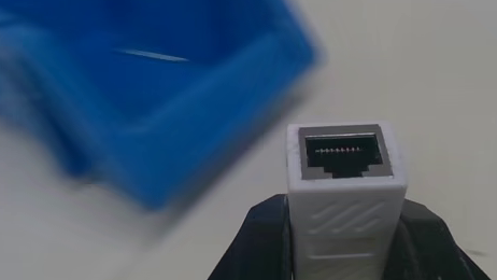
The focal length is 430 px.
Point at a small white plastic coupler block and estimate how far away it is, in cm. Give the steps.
Pixel: (343, 210)
Edges: (290, 208), (403, 205)
Span in the image = √((403 - 290)² + (208 - 205)²) = 113 px
Real span ≈ 2.0 cm
Depth = focal length · real span / span in the image = 430 · 2.0 / 113 = 7.6 cm
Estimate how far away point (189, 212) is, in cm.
17.6
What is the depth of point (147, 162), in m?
0.145
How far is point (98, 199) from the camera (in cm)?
17.9
